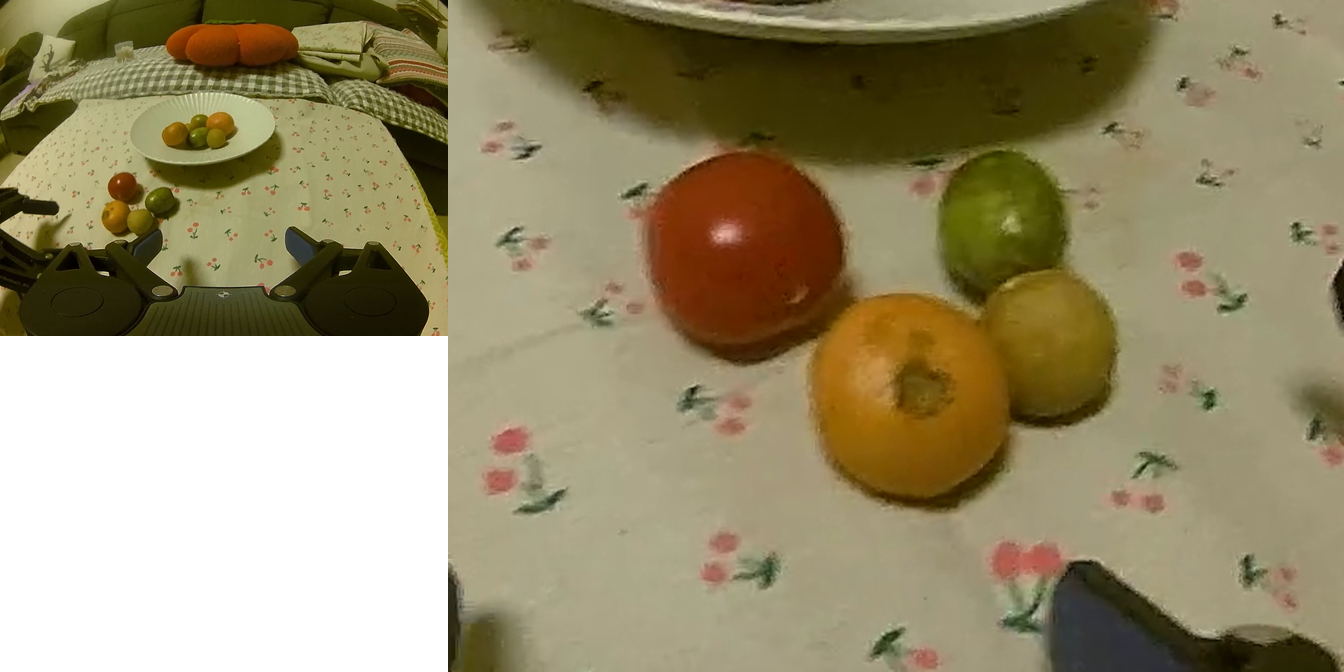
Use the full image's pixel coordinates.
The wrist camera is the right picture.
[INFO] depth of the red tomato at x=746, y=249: 193 mm
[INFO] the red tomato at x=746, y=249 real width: 37 mm
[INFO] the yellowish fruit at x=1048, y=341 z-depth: 189 mm
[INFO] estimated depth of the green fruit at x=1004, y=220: 208 mm
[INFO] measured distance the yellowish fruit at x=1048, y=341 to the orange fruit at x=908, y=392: 32 mm
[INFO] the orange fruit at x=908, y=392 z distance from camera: 174 mm
